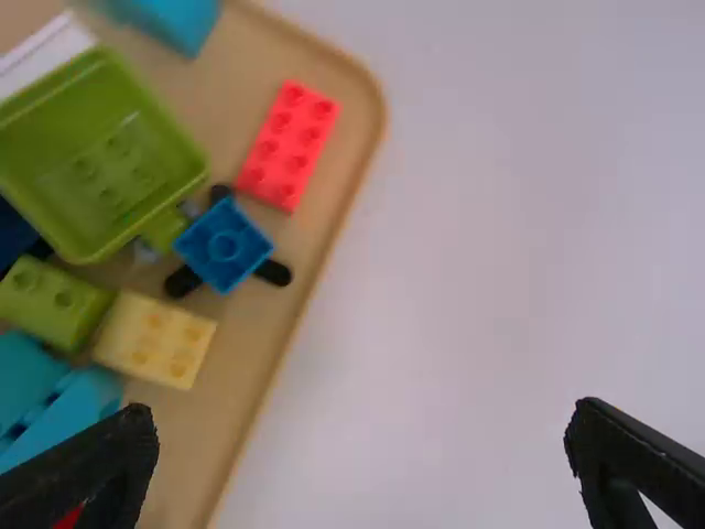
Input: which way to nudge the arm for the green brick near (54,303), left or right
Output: left
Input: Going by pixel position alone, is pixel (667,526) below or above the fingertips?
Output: below
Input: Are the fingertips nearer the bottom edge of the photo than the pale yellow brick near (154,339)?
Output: yes
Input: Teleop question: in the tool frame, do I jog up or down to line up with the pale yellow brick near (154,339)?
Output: down
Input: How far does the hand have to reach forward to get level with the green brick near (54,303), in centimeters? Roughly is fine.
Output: 7
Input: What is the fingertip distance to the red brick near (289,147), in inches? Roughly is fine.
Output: 6
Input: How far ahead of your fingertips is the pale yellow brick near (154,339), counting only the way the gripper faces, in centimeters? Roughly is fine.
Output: 8
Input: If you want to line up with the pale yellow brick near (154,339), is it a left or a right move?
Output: left
